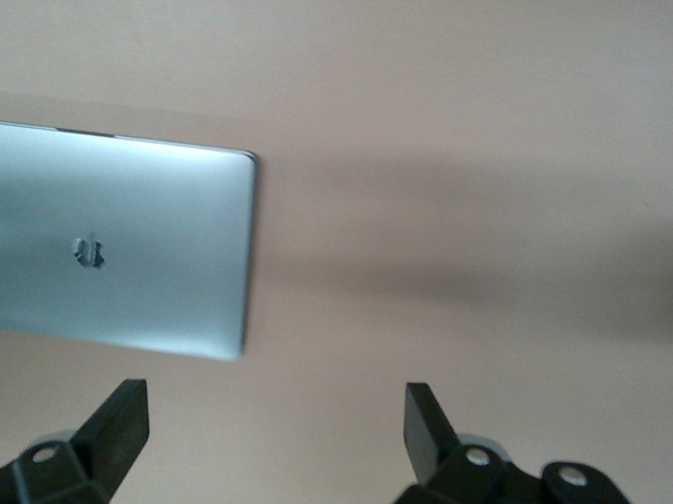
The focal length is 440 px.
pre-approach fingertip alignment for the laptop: 19.5 centimetres to the left / 2.6 centimetres up
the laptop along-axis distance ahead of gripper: 26.0 centimetres
